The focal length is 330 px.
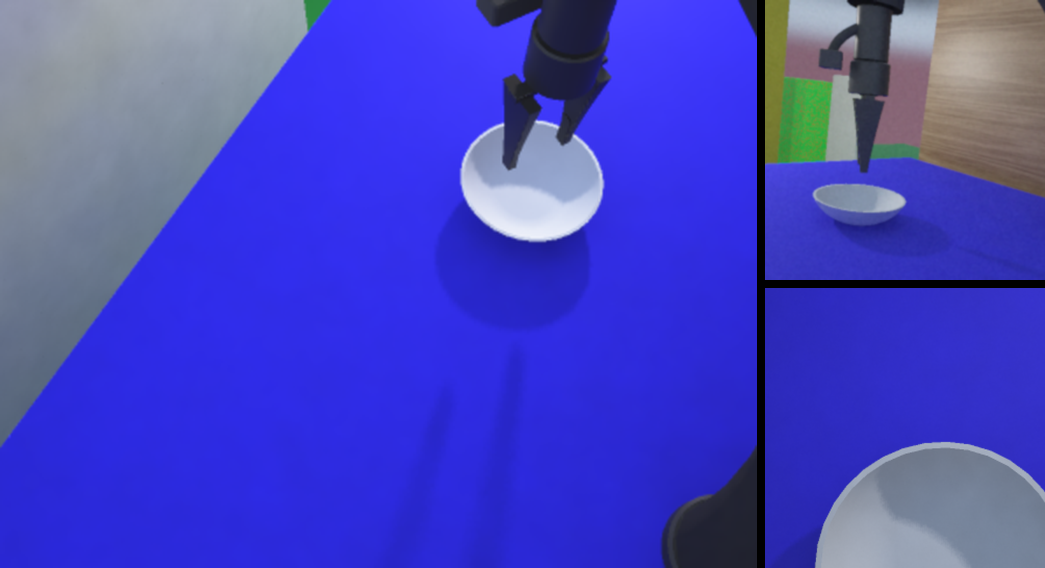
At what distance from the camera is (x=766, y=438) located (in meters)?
0.212

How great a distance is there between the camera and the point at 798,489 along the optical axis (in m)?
0.208

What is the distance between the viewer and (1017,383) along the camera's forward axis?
0.682ft

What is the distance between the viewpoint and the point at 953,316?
21.4 centimetres

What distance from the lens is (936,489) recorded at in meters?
0.198

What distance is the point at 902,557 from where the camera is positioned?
19.7 cm
